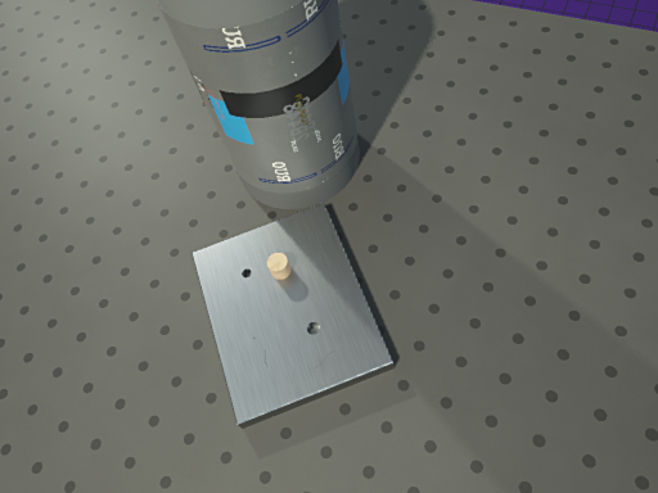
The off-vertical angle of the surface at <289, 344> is 90°.
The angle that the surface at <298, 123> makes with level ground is 90°.
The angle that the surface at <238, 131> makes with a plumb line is 0°.
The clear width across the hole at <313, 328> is 0.6 centimetres.
